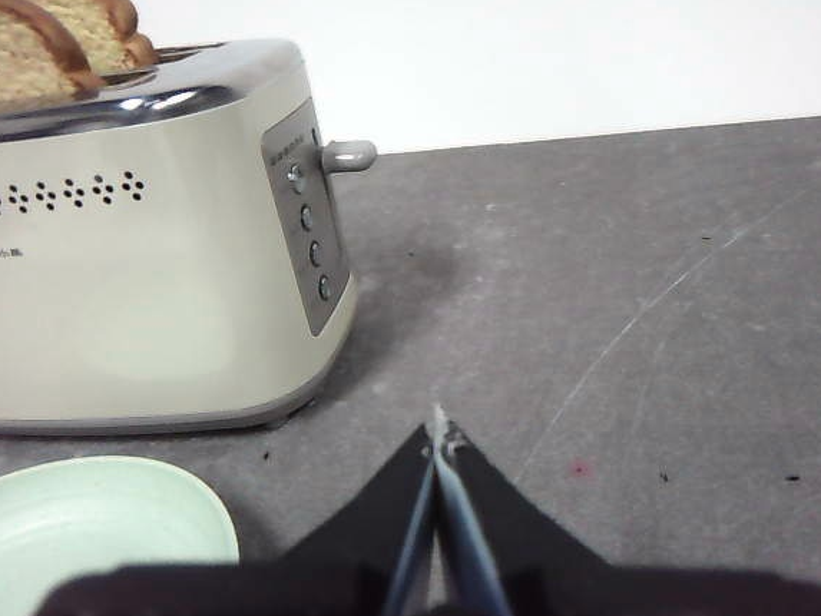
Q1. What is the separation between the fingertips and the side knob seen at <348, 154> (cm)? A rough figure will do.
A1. 26 centimeters, roughly.

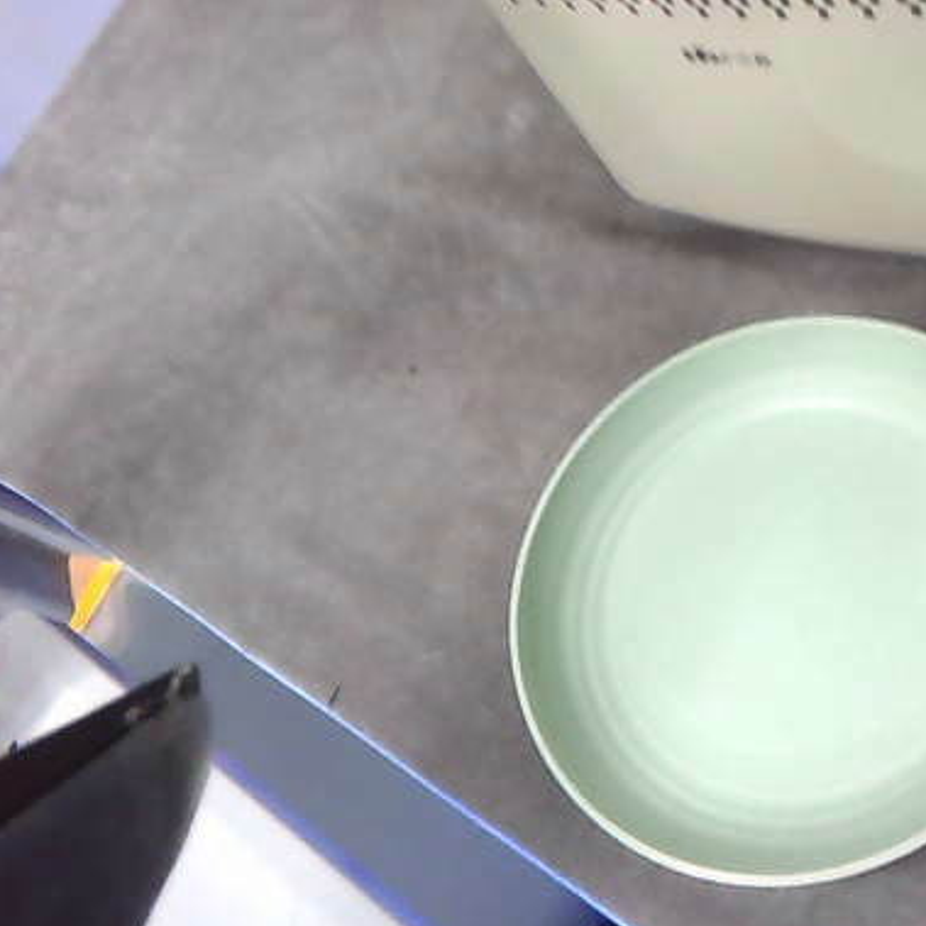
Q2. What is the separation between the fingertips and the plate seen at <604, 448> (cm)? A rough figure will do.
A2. 30 centimeters, roughly.

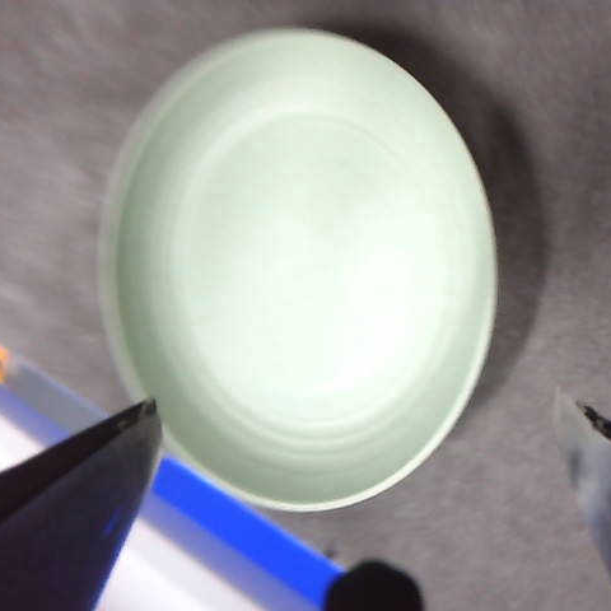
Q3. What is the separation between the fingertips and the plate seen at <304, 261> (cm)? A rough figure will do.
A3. 14 centimeters, roughly.

